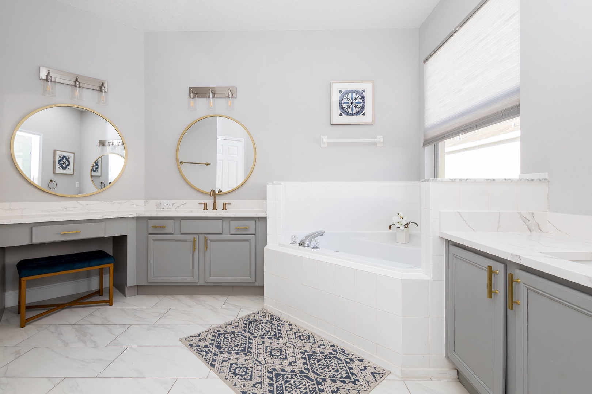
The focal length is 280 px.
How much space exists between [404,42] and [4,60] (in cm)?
369

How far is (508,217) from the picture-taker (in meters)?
1.42

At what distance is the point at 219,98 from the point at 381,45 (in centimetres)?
181

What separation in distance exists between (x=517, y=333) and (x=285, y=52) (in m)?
2.98

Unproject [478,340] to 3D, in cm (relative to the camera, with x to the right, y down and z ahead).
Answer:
(79, 63, 121)

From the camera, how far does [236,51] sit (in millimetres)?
2982

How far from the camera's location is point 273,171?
2990mm

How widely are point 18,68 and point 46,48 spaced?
0.98 ft

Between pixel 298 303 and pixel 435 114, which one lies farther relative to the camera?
pixel 435 114

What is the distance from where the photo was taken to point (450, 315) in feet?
4.71

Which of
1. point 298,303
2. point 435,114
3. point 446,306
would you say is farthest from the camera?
point 435,114

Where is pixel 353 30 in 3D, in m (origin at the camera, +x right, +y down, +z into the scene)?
(0.61, -1.76, 2.92)

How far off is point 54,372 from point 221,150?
2145 mm

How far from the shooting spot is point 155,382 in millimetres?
1462

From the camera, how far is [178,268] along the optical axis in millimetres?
2697

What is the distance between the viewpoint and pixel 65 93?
104 inches

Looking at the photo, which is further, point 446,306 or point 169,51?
point 169,51

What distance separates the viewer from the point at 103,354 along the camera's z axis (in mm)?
1722

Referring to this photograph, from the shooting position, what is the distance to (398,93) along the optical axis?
2.91 m

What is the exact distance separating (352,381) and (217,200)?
214 centimetres

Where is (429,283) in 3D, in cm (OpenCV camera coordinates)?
(72, 47, 150)

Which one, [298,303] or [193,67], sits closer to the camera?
[298,303]

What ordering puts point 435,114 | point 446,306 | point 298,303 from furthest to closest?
1. point 435,114
2. point 298,303
3. point 446,306
